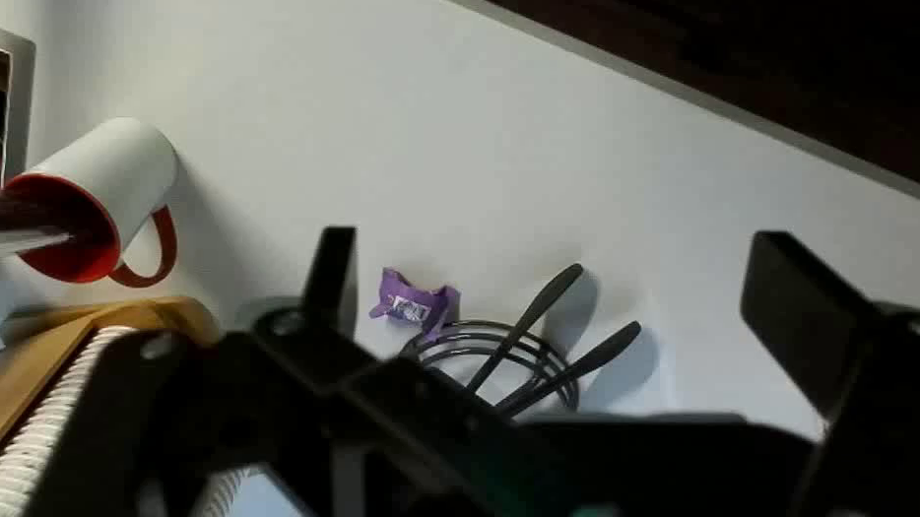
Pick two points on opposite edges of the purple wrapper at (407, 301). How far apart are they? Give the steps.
True span ≈ 6.3 cm
Edge pixels: (380, 293), (452, 316)
Span in the image = √((452 − 380)² + (316 − 293)²) = 76 px
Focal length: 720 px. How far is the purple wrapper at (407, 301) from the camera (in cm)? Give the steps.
Depth = focal length × true span ÷ span in the image = 720 × 6.3 ÷ 76 = 59.7 cm
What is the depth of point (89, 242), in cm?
52.7
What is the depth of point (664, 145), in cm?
51.0
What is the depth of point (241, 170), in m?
0.577
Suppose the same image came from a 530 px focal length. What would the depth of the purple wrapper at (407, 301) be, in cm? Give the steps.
Depth = focal length × true span ÷ span in the image = 530 × 6.3 ÷ 76 = 43.9 cm
